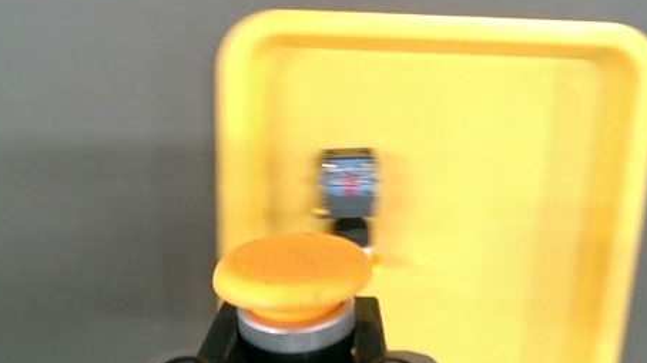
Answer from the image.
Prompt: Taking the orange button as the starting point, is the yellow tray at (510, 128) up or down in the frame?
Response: Up.

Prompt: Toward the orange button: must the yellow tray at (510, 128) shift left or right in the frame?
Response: Left.

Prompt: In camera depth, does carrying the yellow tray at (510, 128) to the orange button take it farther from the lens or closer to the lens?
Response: Closer.

